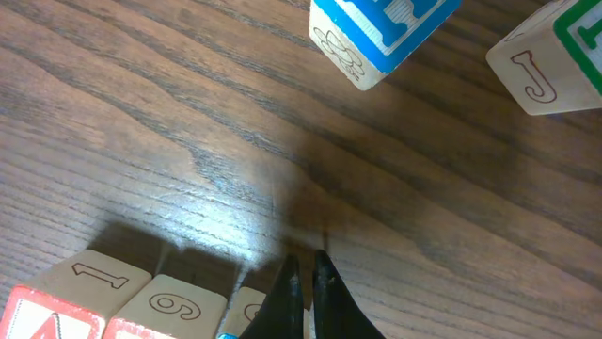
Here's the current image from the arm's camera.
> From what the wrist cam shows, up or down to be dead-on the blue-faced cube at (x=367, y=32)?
up
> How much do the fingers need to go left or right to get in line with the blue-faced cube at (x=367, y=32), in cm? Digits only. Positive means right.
1.9
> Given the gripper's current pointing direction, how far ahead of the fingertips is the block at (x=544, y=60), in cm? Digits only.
2.4
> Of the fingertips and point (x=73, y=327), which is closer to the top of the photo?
the fingertips
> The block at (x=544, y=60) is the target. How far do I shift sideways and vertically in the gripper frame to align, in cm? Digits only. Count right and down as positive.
(7.3, -6.3)
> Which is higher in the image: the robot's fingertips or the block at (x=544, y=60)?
the block at (x=544, y=60)
